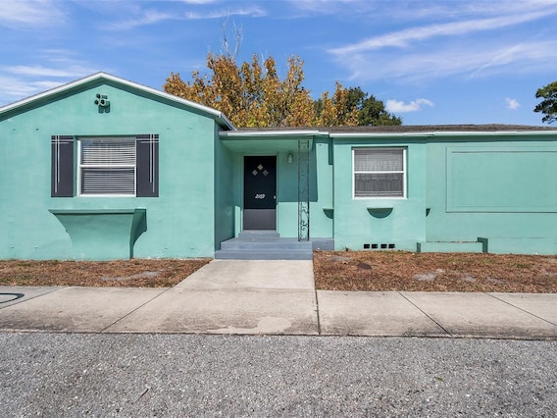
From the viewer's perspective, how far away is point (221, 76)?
22.8m

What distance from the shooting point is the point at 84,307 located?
178 inches

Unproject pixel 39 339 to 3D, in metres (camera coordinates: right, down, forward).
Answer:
(-2.49, 1.37, 3.49)

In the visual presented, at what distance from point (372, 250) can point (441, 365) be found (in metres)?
6.27

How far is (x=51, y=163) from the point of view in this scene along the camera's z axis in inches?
328

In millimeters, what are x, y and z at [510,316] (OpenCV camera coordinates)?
(2918, 1348, 3976)

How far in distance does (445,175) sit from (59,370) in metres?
9.69

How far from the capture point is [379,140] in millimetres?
9031

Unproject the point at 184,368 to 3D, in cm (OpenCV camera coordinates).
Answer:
(-81, 139, 287)

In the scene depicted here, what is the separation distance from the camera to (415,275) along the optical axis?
624 centimetres

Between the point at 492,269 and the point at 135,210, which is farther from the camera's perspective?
the point at 135,210

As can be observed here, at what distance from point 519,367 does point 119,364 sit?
11.6 feet

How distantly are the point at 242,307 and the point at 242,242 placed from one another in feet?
13.1

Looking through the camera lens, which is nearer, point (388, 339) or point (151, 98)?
point (388, 339)

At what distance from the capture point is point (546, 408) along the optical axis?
225 centimetres

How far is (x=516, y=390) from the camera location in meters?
2.48

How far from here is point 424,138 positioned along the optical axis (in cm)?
888

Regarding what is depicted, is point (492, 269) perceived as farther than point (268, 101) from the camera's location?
No

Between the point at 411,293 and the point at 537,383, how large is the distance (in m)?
2.49

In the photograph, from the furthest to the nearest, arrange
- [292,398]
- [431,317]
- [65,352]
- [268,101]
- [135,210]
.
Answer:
1. [268,101]
2. [135,210]
3. [431,317]
4. [65,352]
5. [292,398]

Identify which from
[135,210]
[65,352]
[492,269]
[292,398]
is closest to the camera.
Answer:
[292,398]

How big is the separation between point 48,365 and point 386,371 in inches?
118

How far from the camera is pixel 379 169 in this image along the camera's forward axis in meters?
9.12
